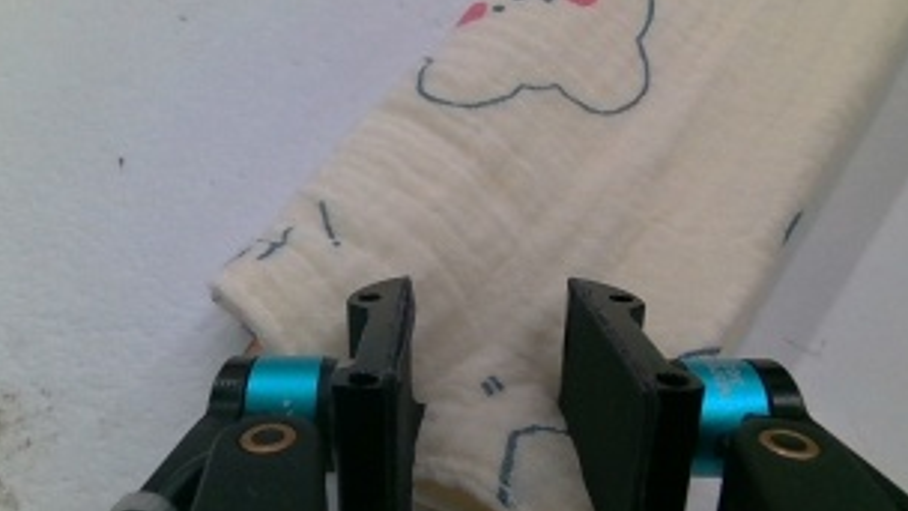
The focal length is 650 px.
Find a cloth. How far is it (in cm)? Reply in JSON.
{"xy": [610, 141], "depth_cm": 12.9}
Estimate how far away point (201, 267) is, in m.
0.130
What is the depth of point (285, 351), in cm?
9.9
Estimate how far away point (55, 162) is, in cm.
14.4
